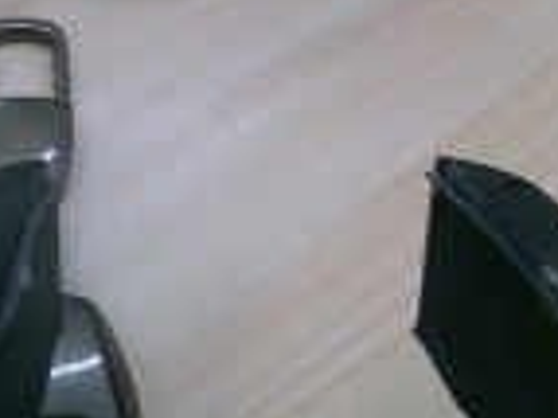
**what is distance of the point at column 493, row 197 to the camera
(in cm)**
The camera is 10 cm from the point at column 493, row 197.

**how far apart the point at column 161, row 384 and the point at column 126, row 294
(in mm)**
Straight line: 20 mm.

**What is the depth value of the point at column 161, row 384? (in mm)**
Close to 171 mm.

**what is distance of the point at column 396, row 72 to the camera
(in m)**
About 0.21 m.

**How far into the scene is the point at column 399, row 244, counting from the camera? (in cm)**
20 cm.

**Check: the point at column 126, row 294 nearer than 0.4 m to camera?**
Yes.

